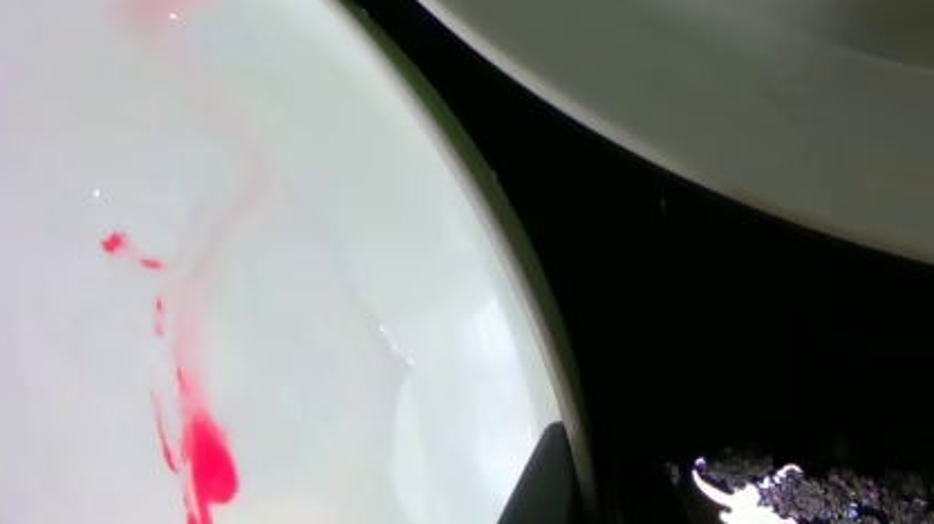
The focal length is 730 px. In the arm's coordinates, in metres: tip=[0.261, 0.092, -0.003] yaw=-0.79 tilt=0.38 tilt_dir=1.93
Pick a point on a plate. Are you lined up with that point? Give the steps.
Plate: at (213, 368)
Spot straight below the gripper: (572, 478)
Gap right in the picture ≈ -0.060 m
Gap up in the picture ≈ 0.005 m
Picture right, in the arm's axes = (cos(yaw), sin(yaw)) = (cos(-0.79), sin(-0.79)) = (0.704, -0.710)
Picture up, in the arm's axes = (-sin(yaw), cos(yaw)) = (0.710, 0.704)
Move = gap right × picture right + gap up × picture up = -0.060 × (0.704, -0.710) + 0.005 × (0.710, 0.704) = (-0.039, 0.046) m
Target = tip + move = (0.261, 0.092) + (-0.039, 0.046) = (0.222, 0.138) m
Distance to move = √((-0.039)² + 0.046²) = 0.060 m
Lined up (within 0.02 m)? 0.060 ≥ 0.02, so no
